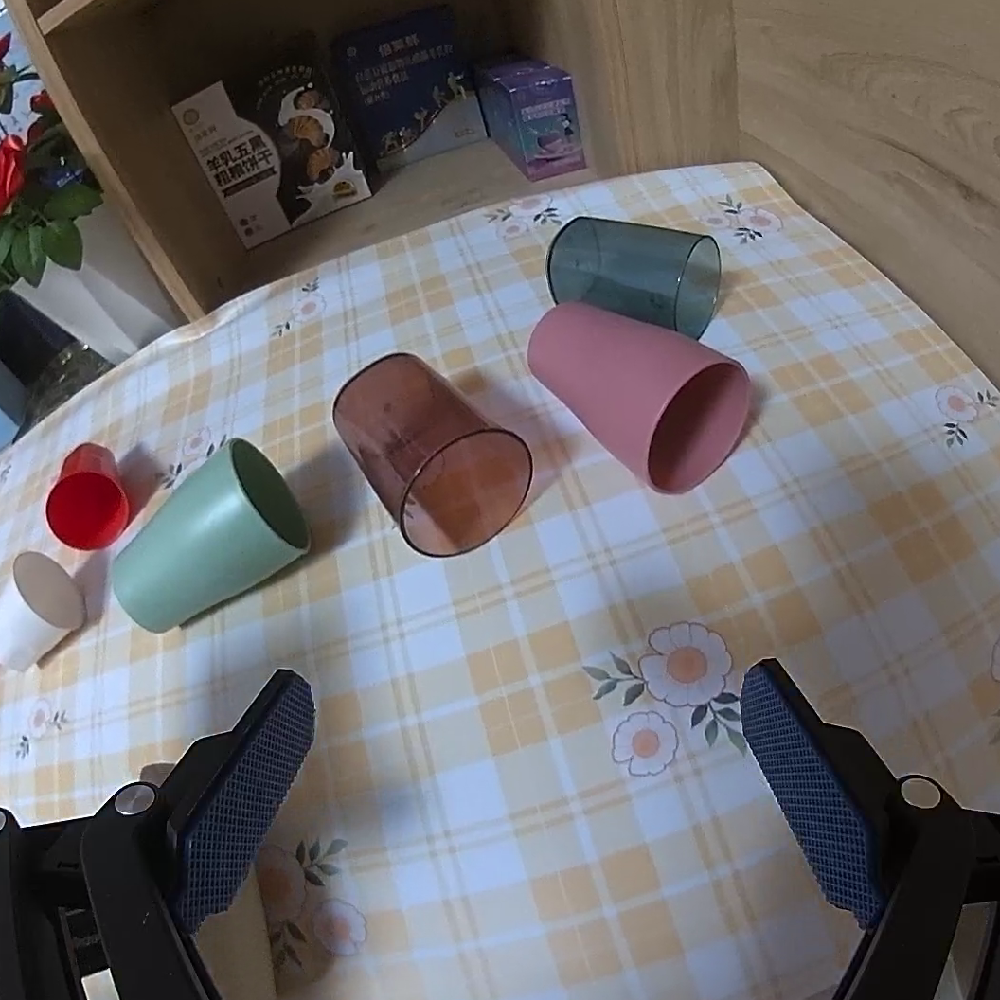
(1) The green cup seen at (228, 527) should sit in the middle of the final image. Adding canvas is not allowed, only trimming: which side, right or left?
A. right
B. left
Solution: A
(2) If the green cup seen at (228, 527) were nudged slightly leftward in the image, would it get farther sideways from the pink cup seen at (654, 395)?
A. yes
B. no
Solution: A
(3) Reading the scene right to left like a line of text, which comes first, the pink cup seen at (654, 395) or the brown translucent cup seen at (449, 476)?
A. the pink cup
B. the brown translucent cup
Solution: A
